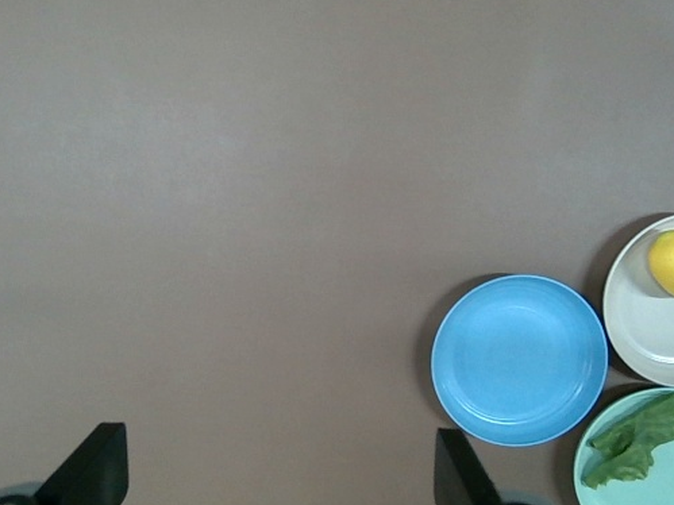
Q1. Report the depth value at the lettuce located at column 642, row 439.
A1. 61.4 cm.

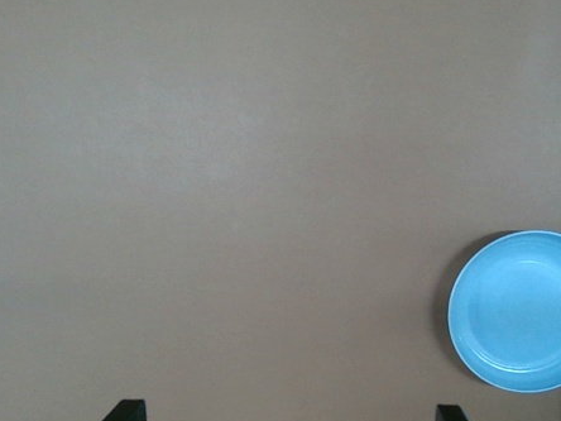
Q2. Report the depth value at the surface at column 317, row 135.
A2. 59.4 cm.

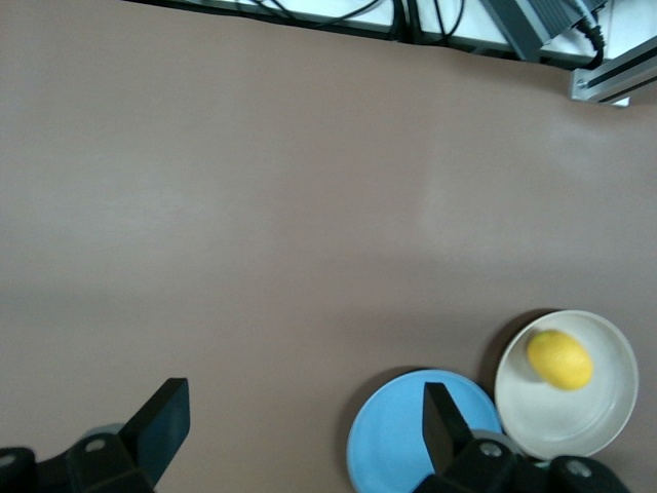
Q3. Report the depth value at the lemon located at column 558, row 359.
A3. 46.9 cm.

